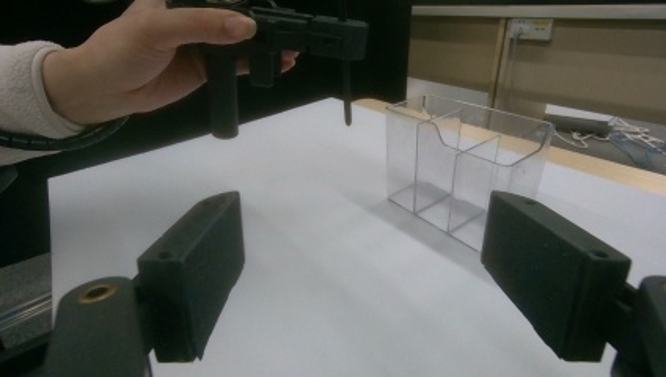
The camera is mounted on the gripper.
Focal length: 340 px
Query: I need the width of the box located at <462, 157>.
1) 134 millimetres
2) 72 millimetres
Result: 1
Query: How far is the box located at <462, 157> from me, looking through this camera?
1) 507 millimetres
2) 267 millimetres
Result: 2
